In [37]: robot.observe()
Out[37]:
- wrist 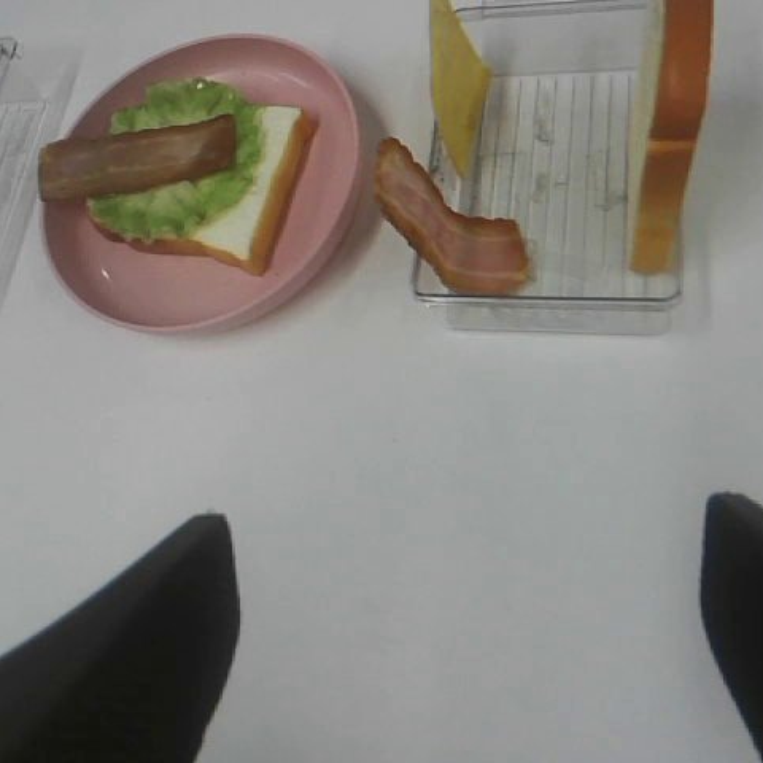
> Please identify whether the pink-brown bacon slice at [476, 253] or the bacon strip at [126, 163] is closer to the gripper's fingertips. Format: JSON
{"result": "pink-brown bacon slice"}
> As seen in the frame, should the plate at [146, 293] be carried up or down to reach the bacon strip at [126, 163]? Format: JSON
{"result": "up"}
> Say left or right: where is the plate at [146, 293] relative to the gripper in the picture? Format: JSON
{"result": "left"}
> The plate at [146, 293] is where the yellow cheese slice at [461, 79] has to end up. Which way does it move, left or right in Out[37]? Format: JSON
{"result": "left"}
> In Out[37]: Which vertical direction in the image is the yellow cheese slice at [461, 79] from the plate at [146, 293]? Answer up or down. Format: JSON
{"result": "up"}
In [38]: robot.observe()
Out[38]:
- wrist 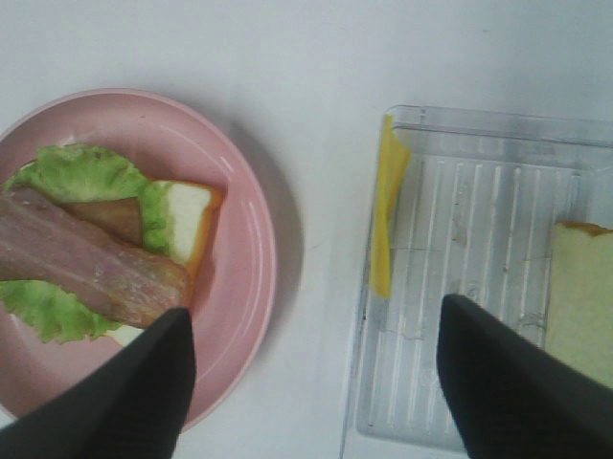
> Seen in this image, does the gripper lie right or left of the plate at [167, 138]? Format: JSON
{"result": "right"}
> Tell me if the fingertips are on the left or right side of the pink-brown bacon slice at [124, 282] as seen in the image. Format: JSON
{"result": "right"}
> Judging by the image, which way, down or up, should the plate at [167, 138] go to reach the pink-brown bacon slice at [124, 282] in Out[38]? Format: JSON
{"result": "down"}
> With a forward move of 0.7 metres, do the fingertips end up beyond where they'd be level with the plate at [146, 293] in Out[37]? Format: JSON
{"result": true}
